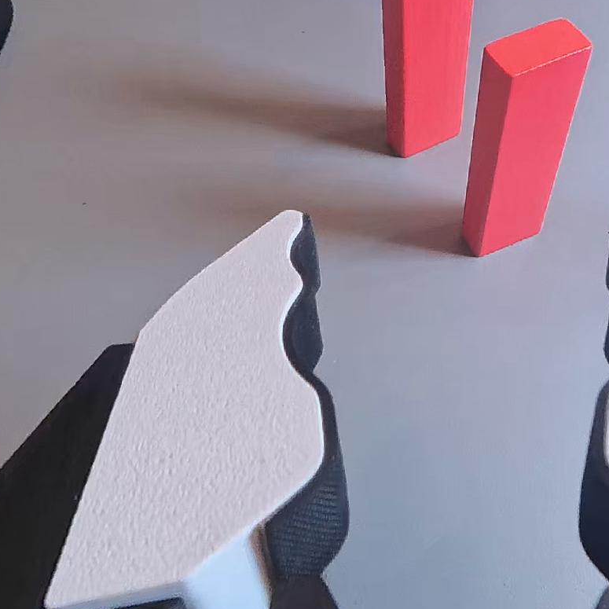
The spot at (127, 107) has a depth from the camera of 29.9 centimetres.
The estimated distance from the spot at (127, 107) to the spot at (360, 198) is 11.4 centimetres.
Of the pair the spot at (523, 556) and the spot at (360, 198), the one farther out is the spot at (360, 198).
